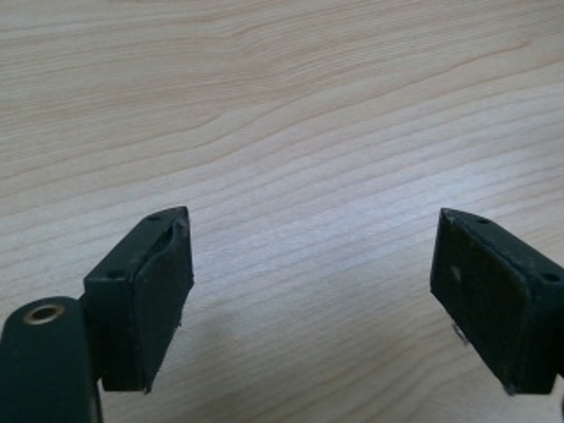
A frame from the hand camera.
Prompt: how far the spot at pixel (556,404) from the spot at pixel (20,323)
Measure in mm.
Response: 117

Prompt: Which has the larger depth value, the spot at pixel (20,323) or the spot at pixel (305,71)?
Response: spot at pixel (305,71)

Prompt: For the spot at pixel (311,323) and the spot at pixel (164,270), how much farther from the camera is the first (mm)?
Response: 40

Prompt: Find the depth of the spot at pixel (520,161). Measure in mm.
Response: 152

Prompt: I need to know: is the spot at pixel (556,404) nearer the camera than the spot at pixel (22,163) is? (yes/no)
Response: yes

